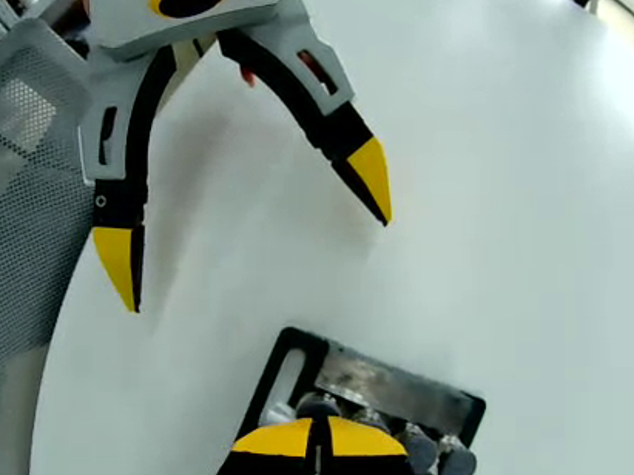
Weighing point (159, 392) against point (39, 341) for camera distance, the nearer is point (159, 392).
When point (323, 207) and the vise at (394, 390) are compared by camera distance, the farther is point (323, 207).
The depth at point (79, 341) is 7.6 inches.
In this photo, of point (264, 150) and point (370, 440), the more distant one is point (264, 150).
